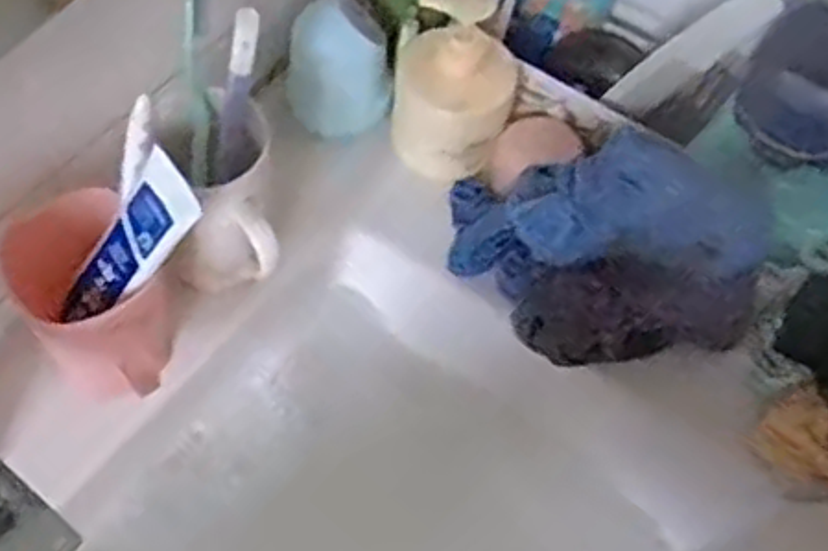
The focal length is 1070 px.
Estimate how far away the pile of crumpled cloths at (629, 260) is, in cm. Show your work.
Opposite edges: (449, 246), (770, 246)
Physical span: about 19.1 cm
Apparent span = 770 - 449 = 321 px
Distance = focal length * physical span / apparent span = 1070 * 19.1 / 321 = 63.7 cm
